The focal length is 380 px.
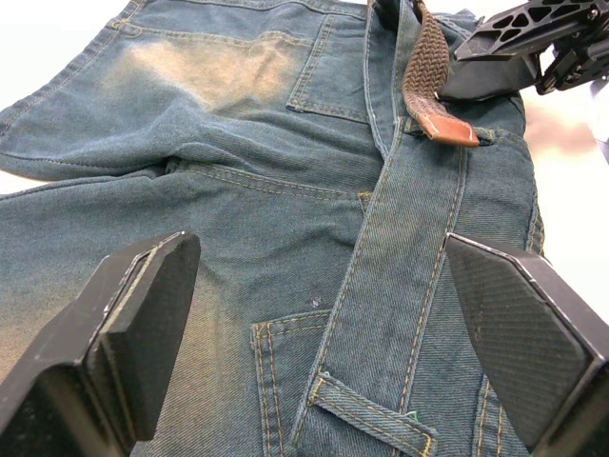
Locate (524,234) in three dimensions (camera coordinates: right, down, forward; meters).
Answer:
(0.127, 0.004, 0.214)

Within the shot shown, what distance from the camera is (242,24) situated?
38.3 cm

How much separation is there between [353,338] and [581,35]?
22.8cm

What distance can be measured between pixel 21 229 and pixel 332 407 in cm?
24.5

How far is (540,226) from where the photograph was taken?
0.726 ft

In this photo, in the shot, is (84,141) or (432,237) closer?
(432,237)

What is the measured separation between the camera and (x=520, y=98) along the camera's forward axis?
0.272m

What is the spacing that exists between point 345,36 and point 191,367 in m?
0.329

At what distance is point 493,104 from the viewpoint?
27.3cm

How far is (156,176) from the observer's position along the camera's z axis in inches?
10.85

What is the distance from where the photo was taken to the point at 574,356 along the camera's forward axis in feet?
0.196

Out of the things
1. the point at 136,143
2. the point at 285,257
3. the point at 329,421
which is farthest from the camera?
the point at 136,143

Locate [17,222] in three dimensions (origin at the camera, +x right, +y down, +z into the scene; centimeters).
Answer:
(-20.6, -0.4, 26.5)

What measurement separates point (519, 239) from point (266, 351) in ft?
0.511

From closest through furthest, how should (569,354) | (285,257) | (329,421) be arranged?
(569,354)
(329,421)
(285,257)

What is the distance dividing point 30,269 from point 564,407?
290mm

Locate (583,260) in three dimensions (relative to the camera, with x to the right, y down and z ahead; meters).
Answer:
(0.176, 0.020, 0.232)

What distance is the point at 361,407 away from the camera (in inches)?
6.99

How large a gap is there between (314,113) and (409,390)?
217 mm

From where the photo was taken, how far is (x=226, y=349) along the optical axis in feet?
0.676

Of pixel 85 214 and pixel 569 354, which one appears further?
pixel 85 214

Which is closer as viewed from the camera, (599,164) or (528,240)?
(528,240)

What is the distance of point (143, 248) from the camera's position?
0.083 metres
